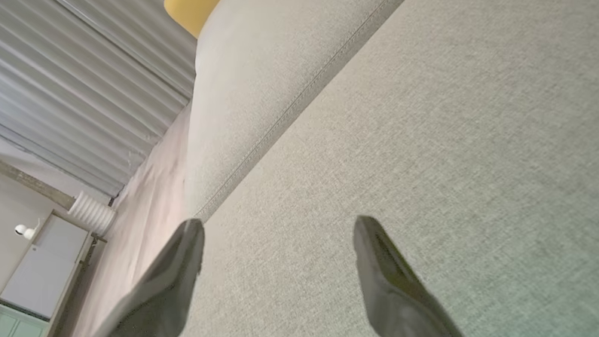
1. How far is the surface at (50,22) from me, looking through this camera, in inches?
122.9 inches.
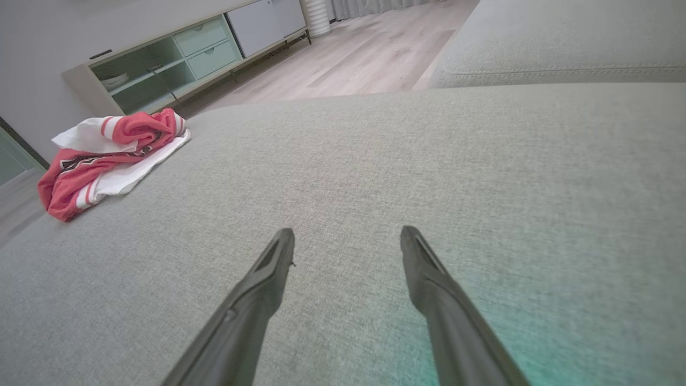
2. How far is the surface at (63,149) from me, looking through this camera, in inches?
12.5 inches.
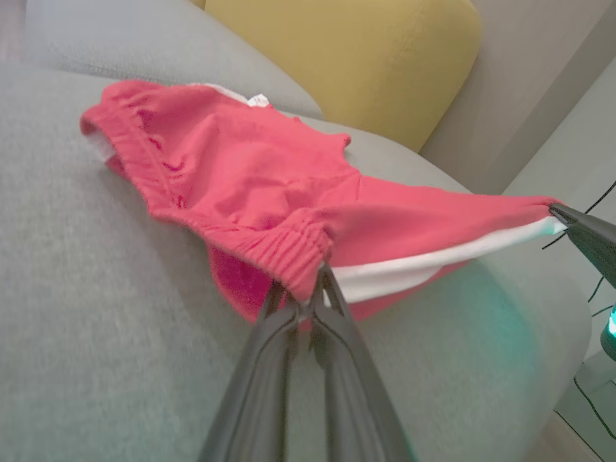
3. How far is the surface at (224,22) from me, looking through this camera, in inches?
45.6 inches.
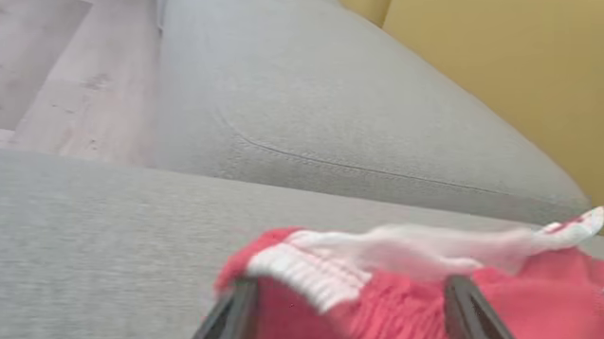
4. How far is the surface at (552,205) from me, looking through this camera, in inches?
22.9 inches.
